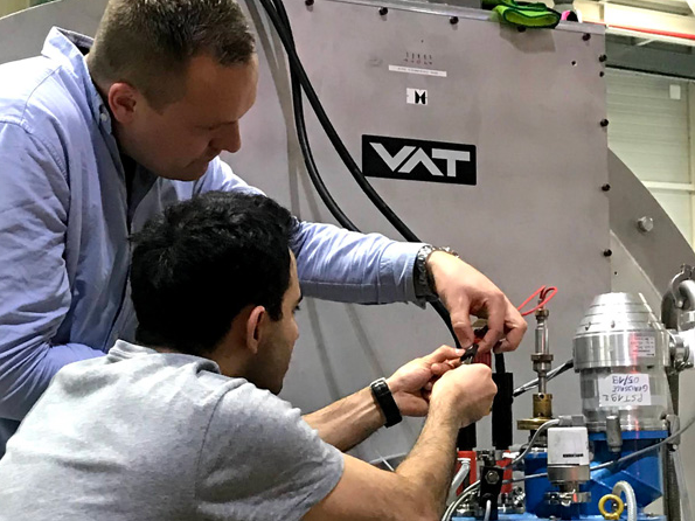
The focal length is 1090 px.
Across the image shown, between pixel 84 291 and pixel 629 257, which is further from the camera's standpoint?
pixel 629 257

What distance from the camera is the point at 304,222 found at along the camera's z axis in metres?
1.72

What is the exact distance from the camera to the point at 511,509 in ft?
5.06

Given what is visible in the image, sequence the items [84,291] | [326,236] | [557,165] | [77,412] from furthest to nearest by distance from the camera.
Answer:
[557,165]
[326,236]
[84,291]
[77,412]

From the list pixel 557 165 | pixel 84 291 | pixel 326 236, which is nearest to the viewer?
pixel 84 291

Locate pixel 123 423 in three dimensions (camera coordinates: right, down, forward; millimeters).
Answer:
(-226, 164, 1099)

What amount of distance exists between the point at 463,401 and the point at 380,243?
0.32 meters

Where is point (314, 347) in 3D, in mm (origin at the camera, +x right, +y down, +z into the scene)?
(-53, 141, 1761)

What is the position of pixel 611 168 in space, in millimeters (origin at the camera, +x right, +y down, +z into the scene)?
(499, -173, 2050)

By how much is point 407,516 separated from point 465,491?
0.28 m

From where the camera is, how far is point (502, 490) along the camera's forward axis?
154cm

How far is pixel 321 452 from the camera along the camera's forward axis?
1.16 meters

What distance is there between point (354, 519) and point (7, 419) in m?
0.45

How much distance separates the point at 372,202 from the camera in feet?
5.93

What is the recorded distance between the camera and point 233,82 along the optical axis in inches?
53.8

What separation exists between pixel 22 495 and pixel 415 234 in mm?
898

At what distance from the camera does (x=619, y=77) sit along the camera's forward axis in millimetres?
7308

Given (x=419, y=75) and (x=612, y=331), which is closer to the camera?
(x=612, y=331)

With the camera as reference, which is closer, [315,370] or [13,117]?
[13,117]

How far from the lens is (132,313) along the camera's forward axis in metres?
1.43

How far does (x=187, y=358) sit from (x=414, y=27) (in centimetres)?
89

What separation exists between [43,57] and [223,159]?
0.40m

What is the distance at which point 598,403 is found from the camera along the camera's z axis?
1.53m
